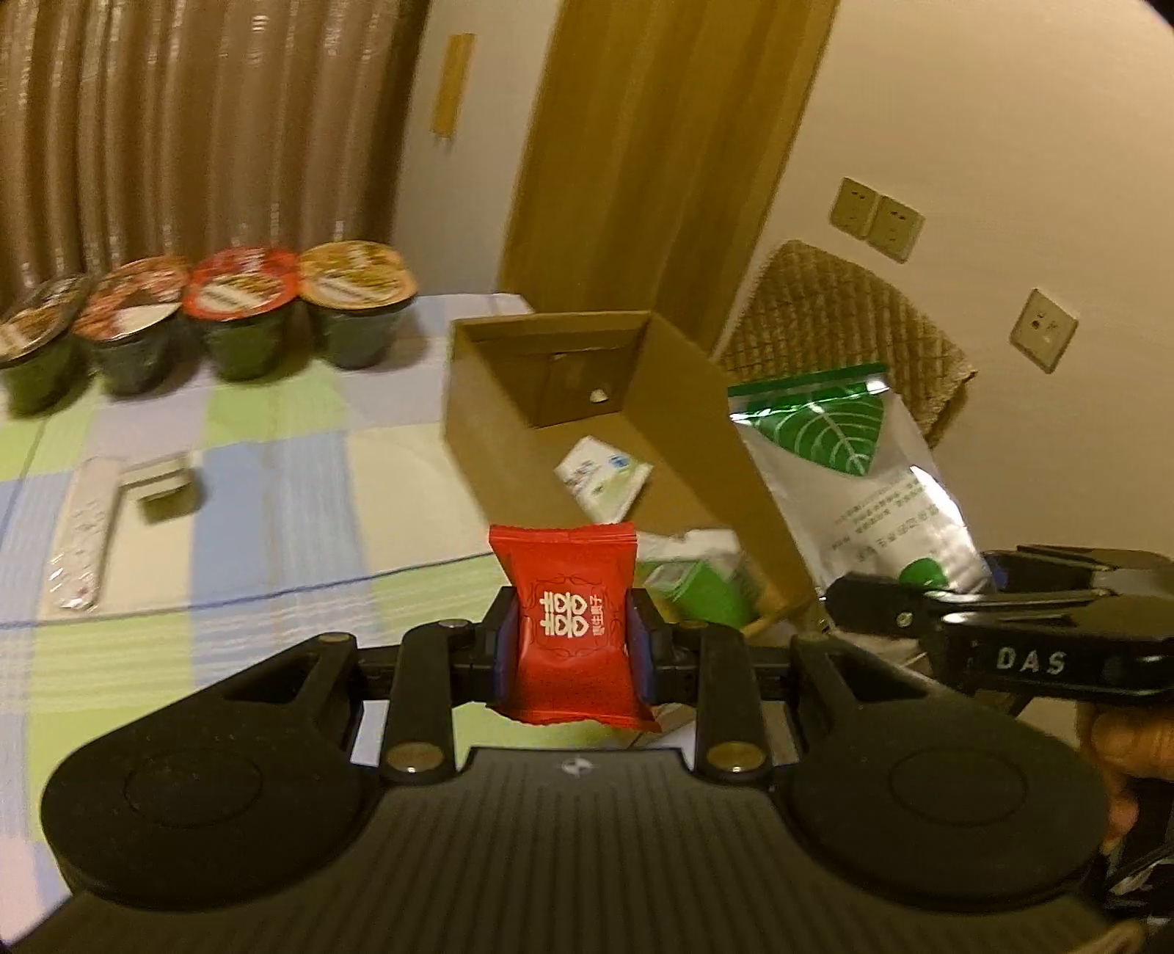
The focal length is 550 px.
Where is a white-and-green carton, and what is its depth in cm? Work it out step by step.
Pixel: (602, 478)
Endpoints: (563, 458), (634, 501)
Span in the image = sqrt((634 - 563)^2 + (501 - 458)^2) = 83 px
True span: about 7.4 cm
Distance from the camera = focal length * true span / span in the image = 550 * 7.4 / 83 = 49.0 cm
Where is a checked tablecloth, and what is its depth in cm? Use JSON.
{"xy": [243, 514], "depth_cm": 38.6}
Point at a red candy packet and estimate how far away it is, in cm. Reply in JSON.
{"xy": [569, 624], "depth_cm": 14.3}
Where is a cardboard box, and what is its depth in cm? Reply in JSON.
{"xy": [514, 412], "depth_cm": 35.4}
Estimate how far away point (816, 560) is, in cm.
20.4
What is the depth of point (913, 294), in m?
0.71
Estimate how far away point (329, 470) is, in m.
0.45
